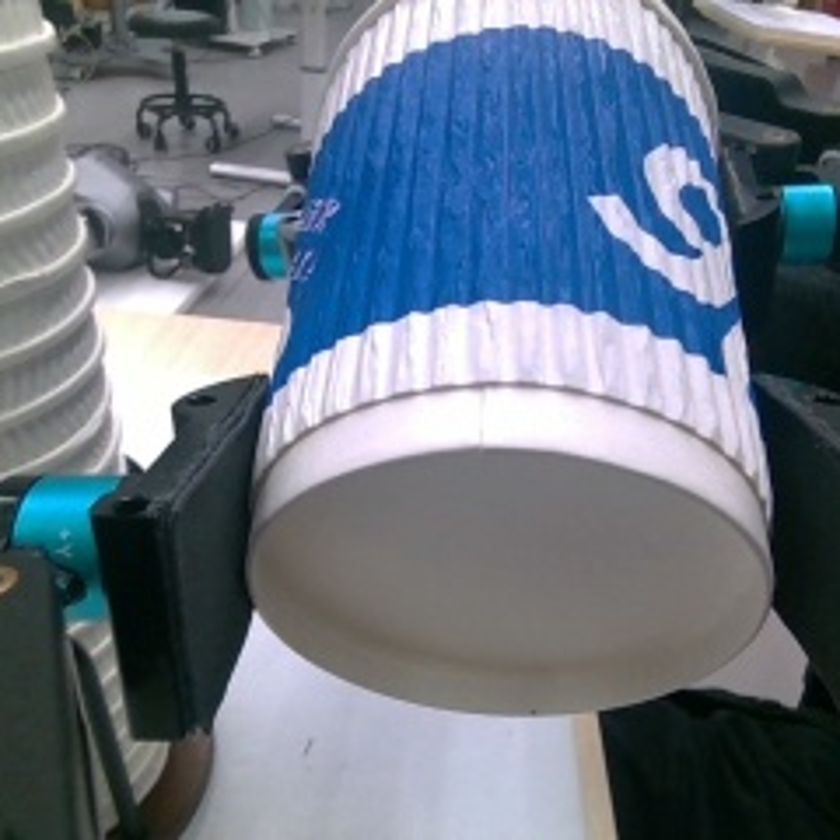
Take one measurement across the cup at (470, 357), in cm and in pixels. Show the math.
True size ≈ 5.8 cm
Opposite edges: (281, 357), (747, 357)
Size in pixels = 747 − 281 = 466 px
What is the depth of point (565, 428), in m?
0.076
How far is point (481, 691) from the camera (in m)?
0.116
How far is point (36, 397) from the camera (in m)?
0.175
